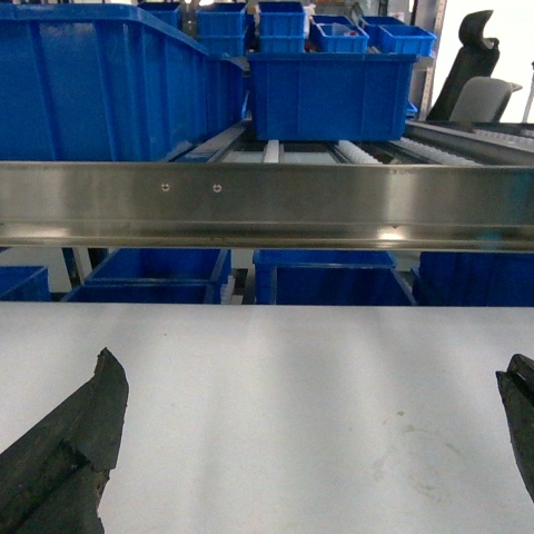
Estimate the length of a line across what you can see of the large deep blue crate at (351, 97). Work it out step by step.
Actual size: about 32.0 cm
Edge pixels: (251, 97), (407, 97)
Size in pixels = 407 - 251 = 156 px
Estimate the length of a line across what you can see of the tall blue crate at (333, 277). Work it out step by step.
Actual size: about 39.7 cm
Edge pixels: (256, 276), (399, 279)
Size in pixels = sqrt((399 - 256)^2 + (279 - 276)^2) = 143 px
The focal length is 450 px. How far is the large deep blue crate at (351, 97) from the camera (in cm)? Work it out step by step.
Distance = focal length * actual size / size in pixels = 450 * 32.0 / 156 = 92.3 cm
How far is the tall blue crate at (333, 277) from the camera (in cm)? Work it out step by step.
Distance = focal length * actual size / size in pixels = 450 * 39.7 / 143 = 124.9 cm
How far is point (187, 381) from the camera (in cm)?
46.6
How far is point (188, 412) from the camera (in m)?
0.429
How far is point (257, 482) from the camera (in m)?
0.365
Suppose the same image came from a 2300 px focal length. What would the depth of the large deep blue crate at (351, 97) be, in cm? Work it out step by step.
Distance = focal length * actual size / size in pixels = 2300 * 32.0 / 156 = 471.8 cm
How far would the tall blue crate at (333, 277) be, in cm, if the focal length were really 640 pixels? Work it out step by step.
Distance = focal length * actual size / size in pixels = 640 * 39.7 / 143 = 177.7 cm
